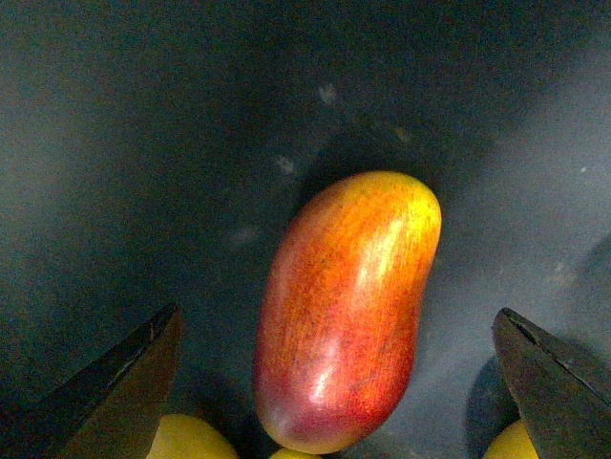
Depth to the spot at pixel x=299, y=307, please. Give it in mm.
131 mm

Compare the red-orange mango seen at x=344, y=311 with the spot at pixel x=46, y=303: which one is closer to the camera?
The red-orange mango seen at x=344, y=311

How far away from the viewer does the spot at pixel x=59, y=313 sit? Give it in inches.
11.0 in

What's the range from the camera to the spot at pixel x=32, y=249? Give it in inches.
11.3 in

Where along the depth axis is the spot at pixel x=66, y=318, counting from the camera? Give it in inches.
10.9 in

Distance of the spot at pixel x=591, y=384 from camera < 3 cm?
No

